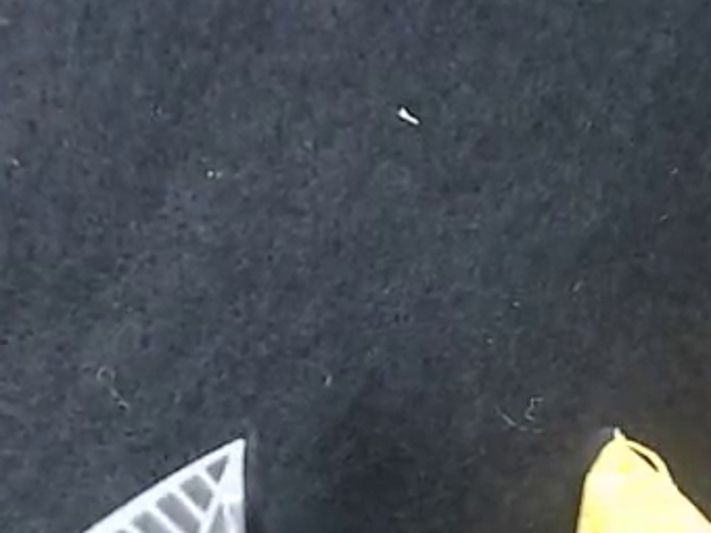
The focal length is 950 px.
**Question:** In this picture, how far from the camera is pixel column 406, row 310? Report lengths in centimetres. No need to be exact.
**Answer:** Its depth is about 15 cm.

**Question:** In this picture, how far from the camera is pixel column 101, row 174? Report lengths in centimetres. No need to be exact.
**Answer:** Its depth is about 15 cm.

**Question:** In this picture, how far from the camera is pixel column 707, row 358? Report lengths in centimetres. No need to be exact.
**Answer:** Its depth is about 16 cm.

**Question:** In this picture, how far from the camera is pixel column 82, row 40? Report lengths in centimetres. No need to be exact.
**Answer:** Its depth is about 15 cm.

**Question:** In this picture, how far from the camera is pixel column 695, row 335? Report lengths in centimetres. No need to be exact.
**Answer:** Its depth is about 16 cm.

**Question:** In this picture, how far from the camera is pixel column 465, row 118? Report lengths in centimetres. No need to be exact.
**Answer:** Its depth is about 15 cm.

